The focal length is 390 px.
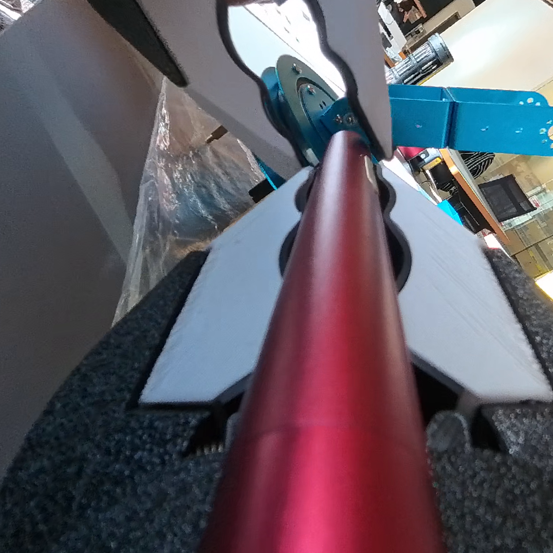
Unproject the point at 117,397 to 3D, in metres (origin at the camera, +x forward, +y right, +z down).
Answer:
(0.073, -0.024, 0.018)

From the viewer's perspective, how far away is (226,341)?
0.256ft

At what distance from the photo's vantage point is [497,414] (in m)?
0.060

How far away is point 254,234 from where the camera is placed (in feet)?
0.333

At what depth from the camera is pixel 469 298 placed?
0.076 m

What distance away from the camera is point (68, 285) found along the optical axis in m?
0.156

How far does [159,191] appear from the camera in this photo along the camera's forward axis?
20.5cm

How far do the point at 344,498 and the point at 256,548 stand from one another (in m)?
0.013

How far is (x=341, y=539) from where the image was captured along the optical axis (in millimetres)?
44

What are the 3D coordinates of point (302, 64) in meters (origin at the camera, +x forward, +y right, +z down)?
(0.228, 0.017, -0.134)

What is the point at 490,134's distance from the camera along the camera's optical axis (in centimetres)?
17.4

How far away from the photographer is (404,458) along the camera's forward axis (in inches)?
1.82

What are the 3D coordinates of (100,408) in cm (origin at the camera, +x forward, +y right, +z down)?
(7.3, -2.6, 1.9)
